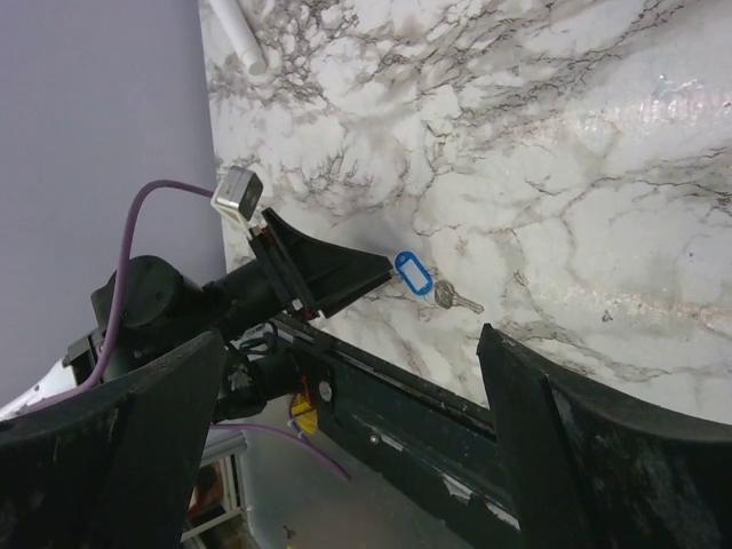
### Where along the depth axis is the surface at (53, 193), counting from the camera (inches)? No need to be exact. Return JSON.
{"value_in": 27}

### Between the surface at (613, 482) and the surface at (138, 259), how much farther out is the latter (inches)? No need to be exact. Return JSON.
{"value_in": 11}

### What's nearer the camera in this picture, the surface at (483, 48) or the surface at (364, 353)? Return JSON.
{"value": "surface at (483, 48)"}

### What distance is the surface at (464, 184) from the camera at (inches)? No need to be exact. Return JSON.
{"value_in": 15}

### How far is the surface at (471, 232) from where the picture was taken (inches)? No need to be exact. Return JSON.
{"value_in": 15}

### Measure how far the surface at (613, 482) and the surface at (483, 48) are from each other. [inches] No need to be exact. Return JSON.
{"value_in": 13}

